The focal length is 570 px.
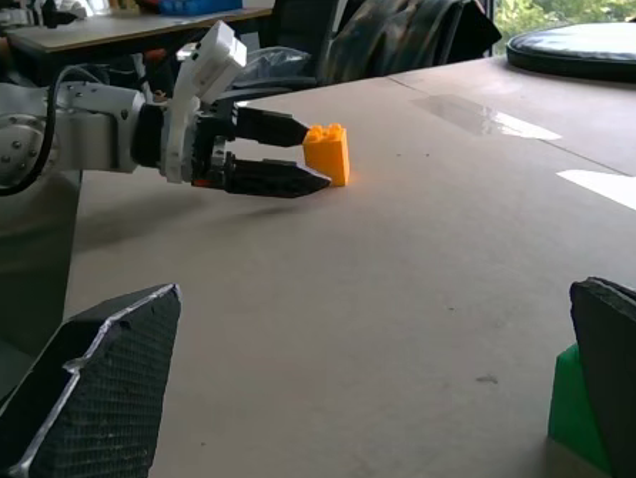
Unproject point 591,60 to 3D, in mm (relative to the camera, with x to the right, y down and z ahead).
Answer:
(343, -225, 701)

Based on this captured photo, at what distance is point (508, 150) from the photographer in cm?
50.1

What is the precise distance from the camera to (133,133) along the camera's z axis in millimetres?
420

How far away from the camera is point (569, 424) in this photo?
0.208 m

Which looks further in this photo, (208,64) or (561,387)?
(208,64)

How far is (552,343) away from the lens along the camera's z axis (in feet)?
0.865

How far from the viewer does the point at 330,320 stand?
302mm

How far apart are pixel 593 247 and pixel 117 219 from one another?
0.347m

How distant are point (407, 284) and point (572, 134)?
0.299m

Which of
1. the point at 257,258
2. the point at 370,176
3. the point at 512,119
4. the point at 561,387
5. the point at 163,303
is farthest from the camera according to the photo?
the point at 512,119

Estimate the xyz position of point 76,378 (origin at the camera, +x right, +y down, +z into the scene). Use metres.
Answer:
(-0.028, 0.016, 0.066)

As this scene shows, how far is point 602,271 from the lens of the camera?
1.026 ft

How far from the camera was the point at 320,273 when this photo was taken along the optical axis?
346mm

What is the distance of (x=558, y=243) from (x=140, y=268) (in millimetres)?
268

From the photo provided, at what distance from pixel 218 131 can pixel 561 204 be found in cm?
25.3

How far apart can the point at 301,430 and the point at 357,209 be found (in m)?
0.215

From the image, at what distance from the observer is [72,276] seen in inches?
14.86

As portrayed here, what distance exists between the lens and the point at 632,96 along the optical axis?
0.614 m

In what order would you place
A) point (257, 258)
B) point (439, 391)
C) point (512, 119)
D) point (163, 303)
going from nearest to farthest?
point (163, 303) < point (439, 391) < point (257, 258) < point (512, 119)

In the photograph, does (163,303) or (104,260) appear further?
(104,260)

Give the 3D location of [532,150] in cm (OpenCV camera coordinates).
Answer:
(18.9, -7.8, 49.5)

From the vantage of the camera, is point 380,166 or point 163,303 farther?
point 380,166

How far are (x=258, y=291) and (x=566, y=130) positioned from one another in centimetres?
36.2
